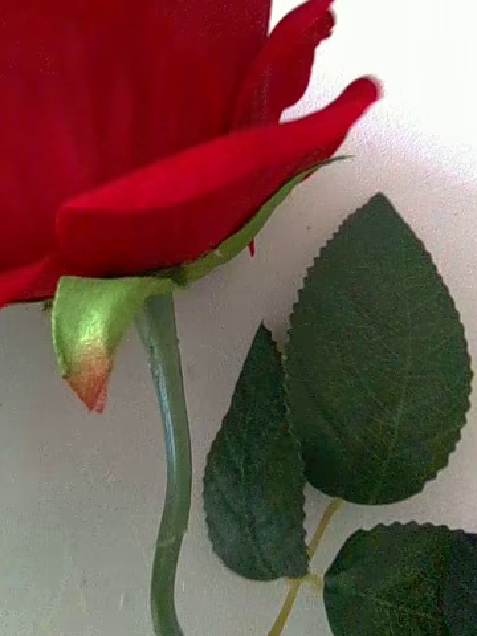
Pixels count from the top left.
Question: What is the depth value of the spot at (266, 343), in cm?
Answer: Depth: 13.1 cm.

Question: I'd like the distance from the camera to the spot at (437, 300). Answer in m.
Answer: About 0.133 m from the camera.

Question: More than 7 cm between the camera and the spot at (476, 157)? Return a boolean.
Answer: true

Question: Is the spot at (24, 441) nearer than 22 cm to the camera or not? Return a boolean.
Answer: true

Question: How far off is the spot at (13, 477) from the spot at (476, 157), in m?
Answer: About 0.145 m apart.

